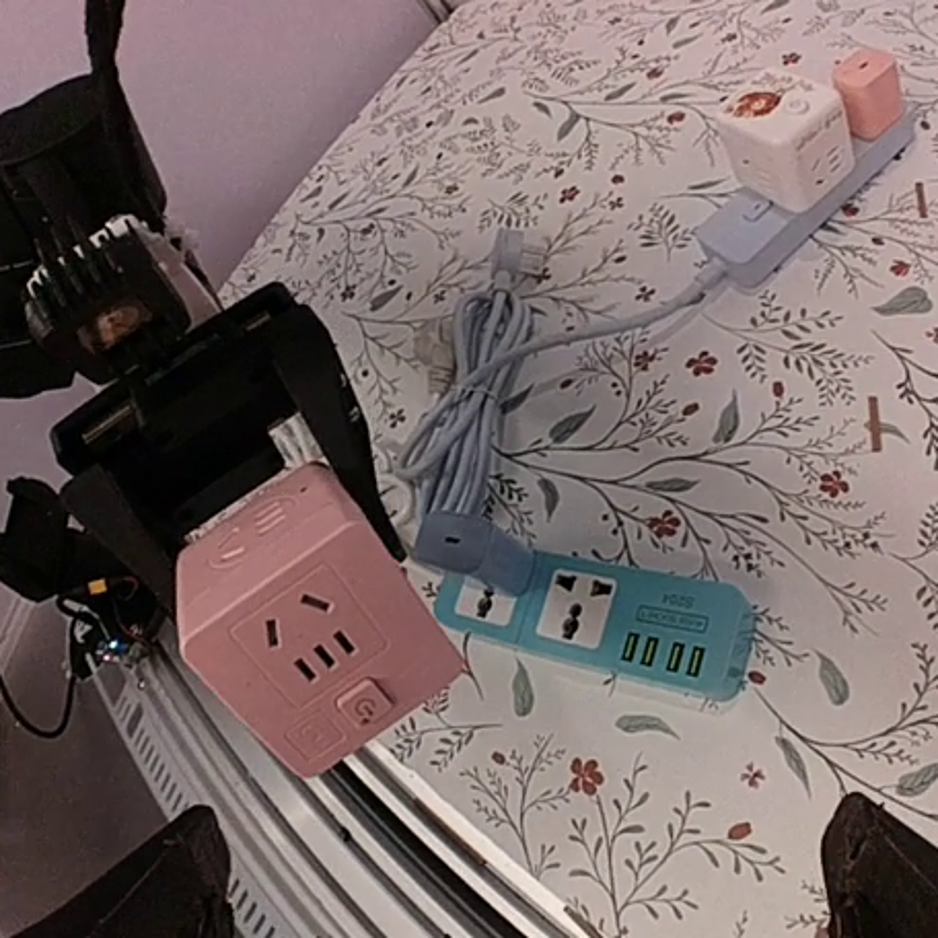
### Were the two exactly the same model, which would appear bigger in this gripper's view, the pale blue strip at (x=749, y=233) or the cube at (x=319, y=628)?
the cube

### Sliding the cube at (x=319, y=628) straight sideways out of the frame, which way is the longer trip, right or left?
right

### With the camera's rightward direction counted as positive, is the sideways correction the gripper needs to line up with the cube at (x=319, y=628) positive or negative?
negative

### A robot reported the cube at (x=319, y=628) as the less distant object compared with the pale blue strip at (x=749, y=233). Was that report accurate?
yes

